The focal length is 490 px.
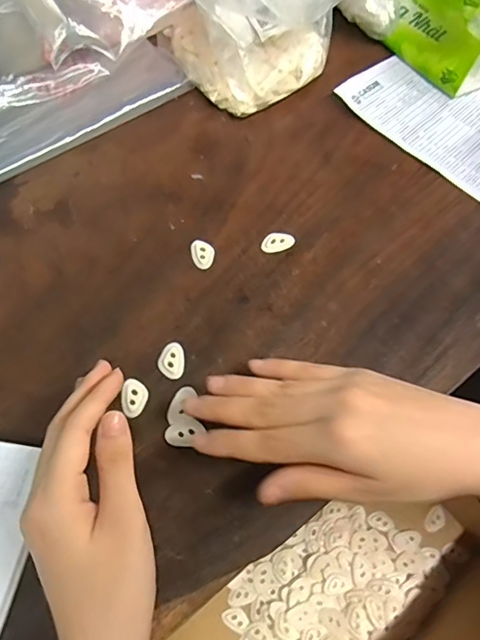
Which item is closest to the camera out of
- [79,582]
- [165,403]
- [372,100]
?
[79,582]

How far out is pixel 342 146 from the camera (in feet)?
1.42

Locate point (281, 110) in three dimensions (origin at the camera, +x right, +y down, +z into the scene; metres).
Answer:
(0.038, -0.194, 0.457)

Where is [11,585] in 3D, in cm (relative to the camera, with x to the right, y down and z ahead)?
(-12.1, 14.1, 26.6)

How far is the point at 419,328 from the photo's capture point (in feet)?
1.16

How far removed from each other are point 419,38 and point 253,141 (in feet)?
0.66

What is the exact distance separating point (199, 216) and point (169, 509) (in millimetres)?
223

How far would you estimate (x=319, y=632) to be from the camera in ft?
1.38

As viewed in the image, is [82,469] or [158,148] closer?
[82,469]

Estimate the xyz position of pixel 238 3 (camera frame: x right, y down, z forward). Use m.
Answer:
(-0.001, -0.271, 0.422)

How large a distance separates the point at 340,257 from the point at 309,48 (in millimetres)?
222

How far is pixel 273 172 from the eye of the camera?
421 mm

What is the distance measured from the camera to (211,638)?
1.426 ft

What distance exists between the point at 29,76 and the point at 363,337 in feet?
1.13

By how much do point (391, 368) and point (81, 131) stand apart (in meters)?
0.33

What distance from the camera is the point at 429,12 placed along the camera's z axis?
0.48 meters

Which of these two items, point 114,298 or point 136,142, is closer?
point 114,298

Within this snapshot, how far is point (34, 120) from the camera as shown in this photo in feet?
1.45

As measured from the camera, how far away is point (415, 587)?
43.9cm

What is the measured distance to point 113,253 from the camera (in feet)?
1.27

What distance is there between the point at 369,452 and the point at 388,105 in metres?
0.35

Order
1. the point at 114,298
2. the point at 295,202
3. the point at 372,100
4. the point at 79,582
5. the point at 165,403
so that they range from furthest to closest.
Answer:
the point at 372,100 → the point at 295,202 → the point at 114,298 → the point at 165,403 → the point at 79,582

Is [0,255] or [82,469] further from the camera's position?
[0,255]
